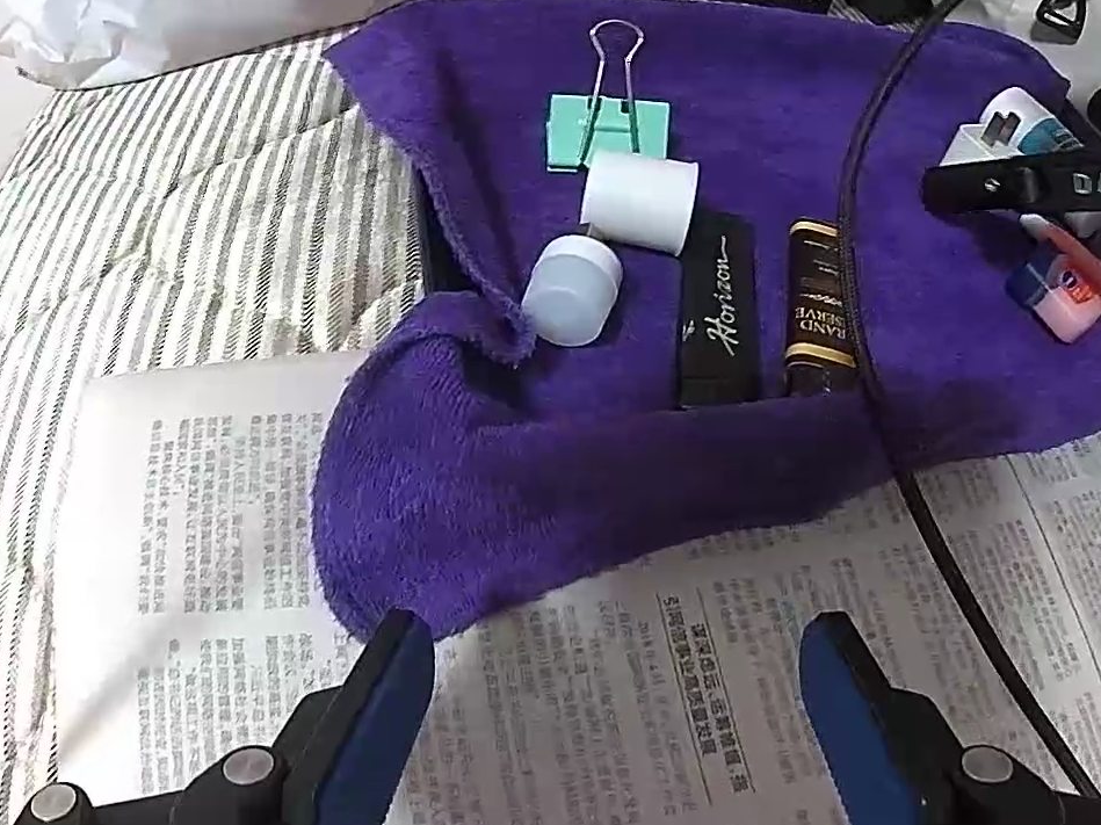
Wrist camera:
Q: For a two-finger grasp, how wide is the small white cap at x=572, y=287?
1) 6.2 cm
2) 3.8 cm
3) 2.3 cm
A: 3
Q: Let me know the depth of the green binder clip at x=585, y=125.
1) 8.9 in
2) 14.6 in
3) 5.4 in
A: 1
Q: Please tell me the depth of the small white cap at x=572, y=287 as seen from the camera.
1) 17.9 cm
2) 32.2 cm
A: 1
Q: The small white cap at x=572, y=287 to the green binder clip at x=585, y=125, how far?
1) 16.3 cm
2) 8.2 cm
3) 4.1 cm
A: 2
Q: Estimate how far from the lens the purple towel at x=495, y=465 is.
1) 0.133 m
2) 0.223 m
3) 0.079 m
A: 1
